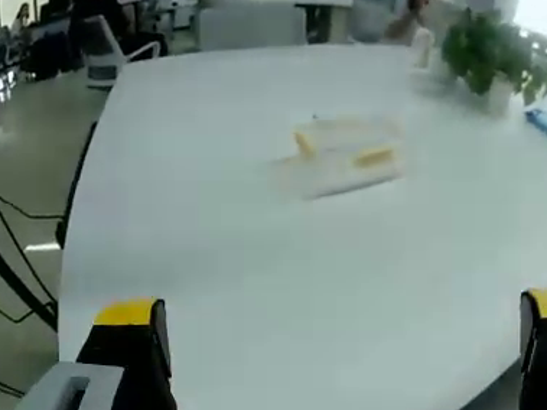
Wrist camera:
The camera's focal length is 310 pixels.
<question>how far away is point (303, 338) from the camera in this shot
No need to be exact.</question>
<answer>0.31 m</answer>
<question>Along the viewing direction, how far away is point (459, 100)? No need to be exact.</question>
<answer>0.76 m</answer>
<question>The large white desk at pixel (308, 288) — depth? No need to be exact.</question>
<answer>0.35 m</answer>
<question>i need the depth for point (370, 313)
No need to be exact.</question>
<answer>0.32 m</answer>
